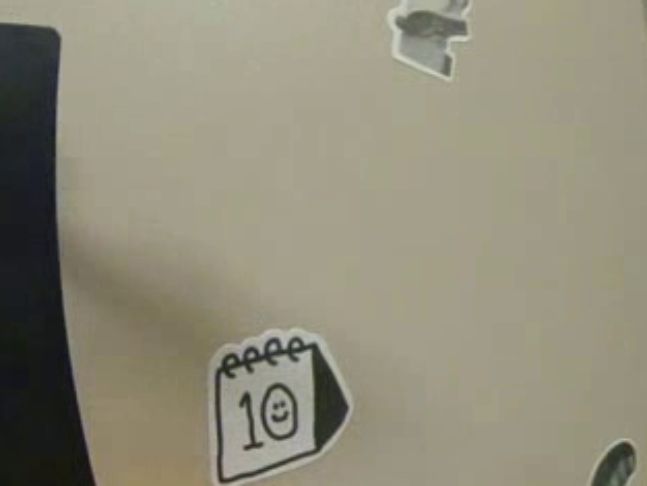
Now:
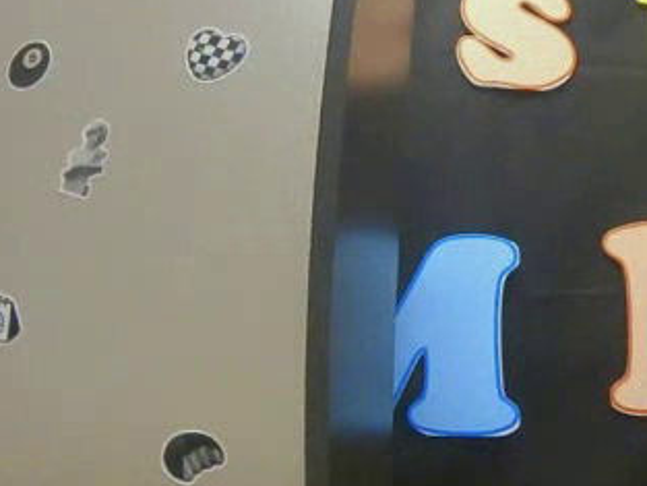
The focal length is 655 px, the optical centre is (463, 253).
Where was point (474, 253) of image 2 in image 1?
out of view
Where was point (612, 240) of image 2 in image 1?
out of view
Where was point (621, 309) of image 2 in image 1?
out of view
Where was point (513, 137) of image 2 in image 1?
out of view
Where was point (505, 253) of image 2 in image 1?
out of view
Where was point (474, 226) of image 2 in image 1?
out of view
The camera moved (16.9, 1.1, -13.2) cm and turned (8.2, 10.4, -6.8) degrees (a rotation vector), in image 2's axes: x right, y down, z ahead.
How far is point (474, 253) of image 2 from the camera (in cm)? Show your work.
Same point in image 1: out of view, so can't triangulate
Depth ≈ 92.9 cm
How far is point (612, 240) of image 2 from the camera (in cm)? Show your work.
Same point in image 1: out of view, so can't triangulate
Depth ≈ 92.1 cm
